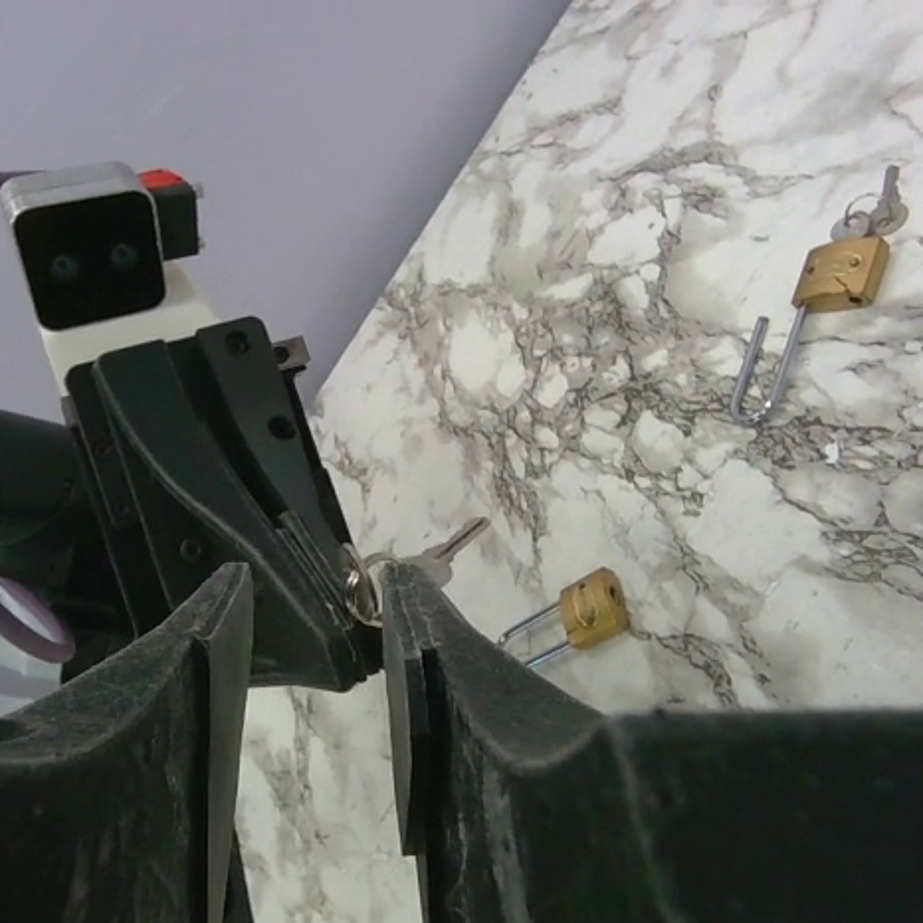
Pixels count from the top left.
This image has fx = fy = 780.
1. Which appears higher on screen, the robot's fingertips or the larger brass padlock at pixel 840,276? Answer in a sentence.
The larger brass padlock at pixel 840,276 is higher in the photo.
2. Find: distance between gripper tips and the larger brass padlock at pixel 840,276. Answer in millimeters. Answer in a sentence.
Measured at the fingertips, my distance to the larger brass padlock at pixel 840,276 is 276 mm.
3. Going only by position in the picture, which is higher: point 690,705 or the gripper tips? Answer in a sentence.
The gripper tips are higher in the picture.
